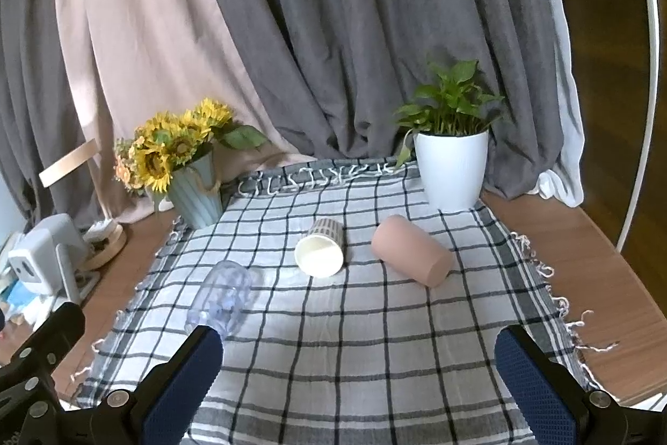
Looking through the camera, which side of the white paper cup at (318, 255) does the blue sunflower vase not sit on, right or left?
right
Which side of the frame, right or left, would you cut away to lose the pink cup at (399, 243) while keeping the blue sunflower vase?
right
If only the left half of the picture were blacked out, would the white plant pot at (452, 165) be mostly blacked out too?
no
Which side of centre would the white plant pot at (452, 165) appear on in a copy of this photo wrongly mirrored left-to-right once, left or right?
left
